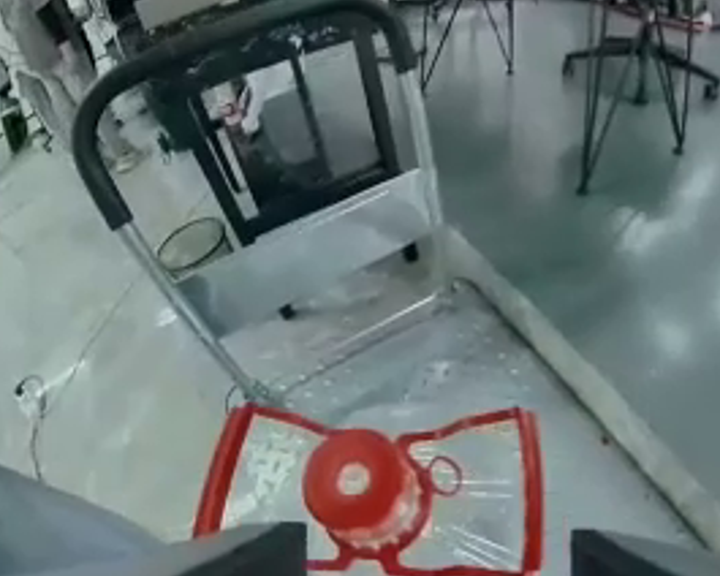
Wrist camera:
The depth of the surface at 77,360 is 1.47 meters.
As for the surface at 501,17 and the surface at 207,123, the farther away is the surface at 501,17.
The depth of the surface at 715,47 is 1.65 meters.
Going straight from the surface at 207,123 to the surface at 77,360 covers 1.08 meters.
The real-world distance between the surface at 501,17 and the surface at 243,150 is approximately 1.99 meters.
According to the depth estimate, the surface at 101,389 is 1.33 meters from the camera.
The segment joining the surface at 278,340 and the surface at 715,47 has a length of 2.74 meters.
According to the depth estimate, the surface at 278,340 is 1.27 meters from the camera.
